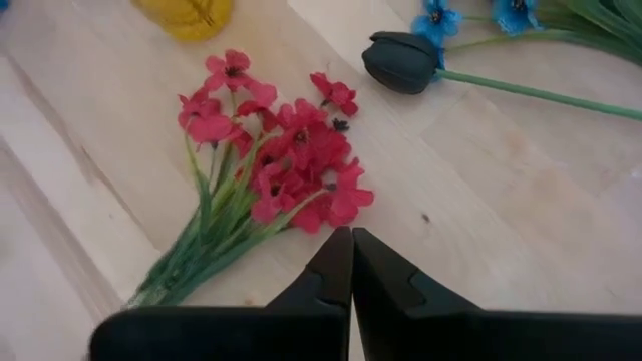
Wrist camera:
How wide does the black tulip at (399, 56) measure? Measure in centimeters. Approximately 4.1 centimeters
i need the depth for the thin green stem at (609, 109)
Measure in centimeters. Approximately 19.5 centimeters
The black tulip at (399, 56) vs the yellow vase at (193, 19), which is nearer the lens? The black tulip
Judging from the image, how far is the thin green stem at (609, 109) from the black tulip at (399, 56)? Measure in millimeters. Approximately 132 millimeters
